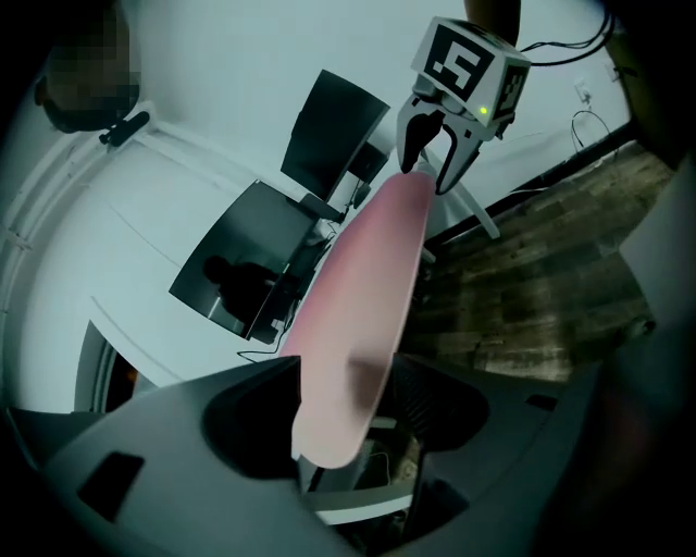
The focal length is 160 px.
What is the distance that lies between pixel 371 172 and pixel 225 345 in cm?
108.4

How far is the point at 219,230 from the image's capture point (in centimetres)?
54.6

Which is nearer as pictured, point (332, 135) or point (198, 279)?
point (198, 279)

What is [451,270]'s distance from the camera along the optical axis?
3.311 feet

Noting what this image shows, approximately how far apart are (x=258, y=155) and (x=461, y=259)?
1629 mm

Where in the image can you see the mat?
(360, 293)

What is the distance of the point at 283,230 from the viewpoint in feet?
2.179

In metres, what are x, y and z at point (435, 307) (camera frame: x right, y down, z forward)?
(0.566, 0.191, 1.000)

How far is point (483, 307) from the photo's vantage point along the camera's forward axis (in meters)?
0.698

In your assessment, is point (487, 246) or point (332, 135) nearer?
point (332, 135)

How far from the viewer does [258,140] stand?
0.861 metres

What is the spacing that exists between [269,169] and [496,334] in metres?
1.550

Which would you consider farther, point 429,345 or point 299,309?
point 429,345

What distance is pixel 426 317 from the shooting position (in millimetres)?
1031

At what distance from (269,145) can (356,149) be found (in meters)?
0.750

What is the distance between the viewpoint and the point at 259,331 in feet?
2.038

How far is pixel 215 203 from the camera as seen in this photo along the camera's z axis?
75.5 centimetres

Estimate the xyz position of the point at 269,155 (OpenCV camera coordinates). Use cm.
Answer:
(-57.6, -88.6, 94.1)
